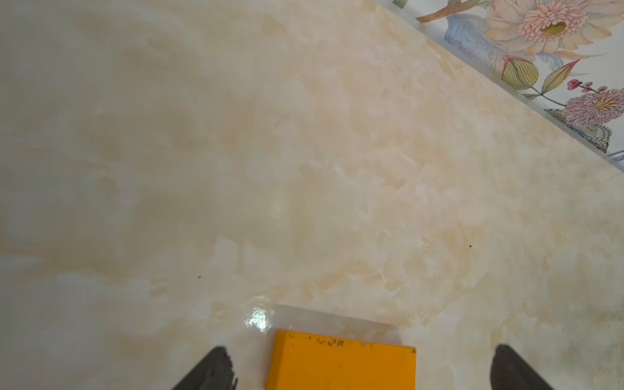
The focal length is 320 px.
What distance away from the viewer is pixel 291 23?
0.234m

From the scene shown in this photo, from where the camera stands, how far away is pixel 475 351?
0.233 m

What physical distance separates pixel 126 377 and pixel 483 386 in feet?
0.732

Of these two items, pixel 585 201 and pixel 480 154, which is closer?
pixel 480 154

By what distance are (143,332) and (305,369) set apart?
7.4cm

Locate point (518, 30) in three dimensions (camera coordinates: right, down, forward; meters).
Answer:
(0.230, -0.172, 0.322)

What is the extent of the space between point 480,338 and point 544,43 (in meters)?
0.314

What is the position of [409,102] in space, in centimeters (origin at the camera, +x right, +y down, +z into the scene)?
(8.6, -7.6, 27.0)

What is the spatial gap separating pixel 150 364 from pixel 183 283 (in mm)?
32

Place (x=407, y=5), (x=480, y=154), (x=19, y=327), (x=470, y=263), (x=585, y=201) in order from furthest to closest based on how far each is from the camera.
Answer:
(x=585, y=201) > (x=407, y=5) > (x=480, y=154) > (x=470, y=263) > (x=19, y=327)

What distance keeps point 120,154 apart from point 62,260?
0.157 feet

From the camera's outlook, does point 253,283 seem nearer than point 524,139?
Yes

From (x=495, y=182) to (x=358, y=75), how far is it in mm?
170

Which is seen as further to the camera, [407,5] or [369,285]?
[407,5]

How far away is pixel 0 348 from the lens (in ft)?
0.457

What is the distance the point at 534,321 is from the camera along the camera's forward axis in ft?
0.889

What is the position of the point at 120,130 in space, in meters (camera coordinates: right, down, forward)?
(-0.090, -0.030, 0.173)

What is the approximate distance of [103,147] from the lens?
0.168 meters

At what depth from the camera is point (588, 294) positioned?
322 millimetres

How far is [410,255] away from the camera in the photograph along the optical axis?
22.9cm

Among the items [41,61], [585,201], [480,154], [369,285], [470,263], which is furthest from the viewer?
[585,201]

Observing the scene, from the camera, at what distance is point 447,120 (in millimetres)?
287

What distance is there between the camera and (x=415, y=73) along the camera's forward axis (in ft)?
0.929
